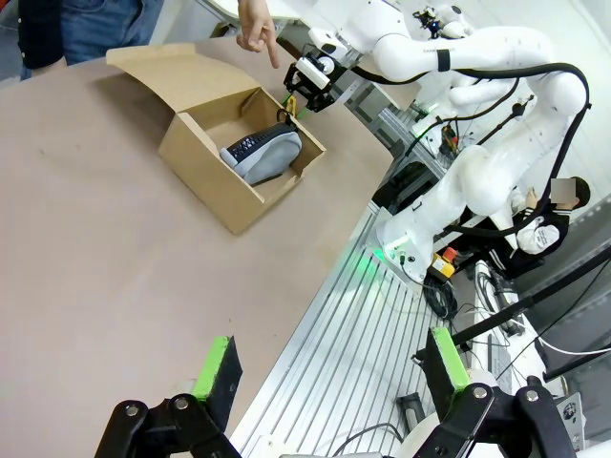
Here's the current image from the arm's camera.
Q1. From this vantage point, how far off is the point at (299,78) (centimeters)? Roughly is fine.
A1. The camera is 78 cm from the point at (299,78).

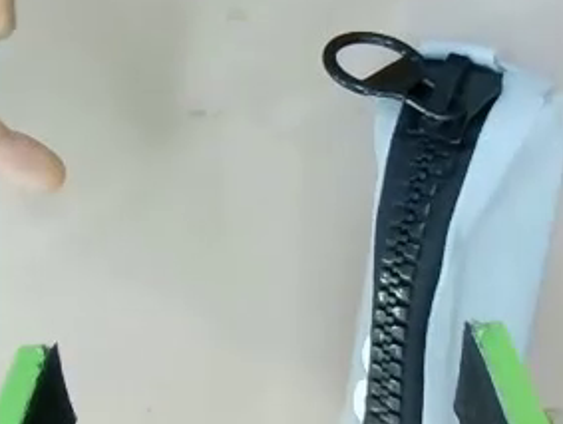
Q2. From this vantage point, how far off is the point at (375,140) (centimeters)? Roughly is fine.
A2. The camera is 36 cm from the point at (375,140).

